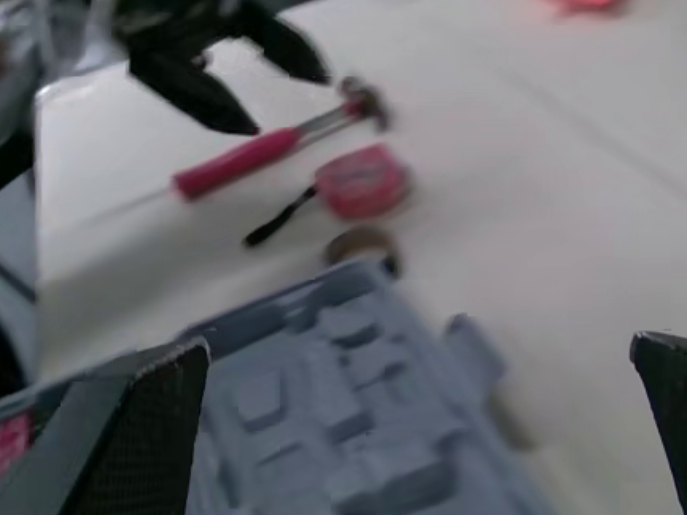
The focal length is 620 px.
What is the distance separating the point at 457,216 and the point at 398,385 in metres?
0.139

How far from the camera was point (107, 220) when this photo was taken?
473 mm

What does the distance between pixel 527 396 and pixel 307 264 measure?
161mm

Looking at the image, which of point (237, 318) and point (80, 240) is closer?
point (237, 318)

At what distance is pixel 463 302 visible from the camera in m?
0.333

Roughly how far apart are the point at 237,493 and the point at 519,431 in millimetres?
125

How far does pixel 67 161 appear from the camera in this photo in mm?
559

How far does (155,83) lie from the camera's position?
35.0 cm

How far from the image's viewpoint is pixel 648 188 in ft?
1.239

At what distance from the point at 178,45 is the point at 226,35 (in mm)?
34

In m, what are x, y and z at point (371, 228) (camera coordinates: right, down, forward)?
(0.017, -0.018, 0.393)

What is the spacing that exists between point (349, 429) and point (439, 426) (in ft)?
0.133

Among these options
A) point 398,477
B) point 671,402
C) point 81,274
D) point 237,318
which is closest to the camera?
point 671,402

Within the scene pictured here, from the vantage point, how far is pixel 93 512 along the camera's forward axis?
2.37 inches

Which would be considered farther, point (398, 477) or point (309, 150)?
point (309, 150)

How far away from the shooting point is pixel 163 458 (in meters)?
0.080

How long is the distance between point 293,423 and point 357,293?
0.086 m

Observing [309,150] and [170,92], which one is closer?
[170,92]

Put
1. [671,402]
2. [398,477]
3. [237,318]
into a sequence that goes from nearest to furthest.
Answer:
1. [671,402]
2. [398,477]
3. [237,318]

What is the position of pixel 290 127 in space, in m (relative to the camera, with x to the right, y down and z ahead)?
(-0.042, -0.100, 0.497)

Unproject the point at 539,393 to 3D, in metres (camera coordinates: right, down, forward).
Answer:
(0.090, 0.062, 0.279)

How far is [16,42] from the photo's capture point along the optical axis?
1174mm

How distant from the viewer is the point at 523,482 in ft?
0.770
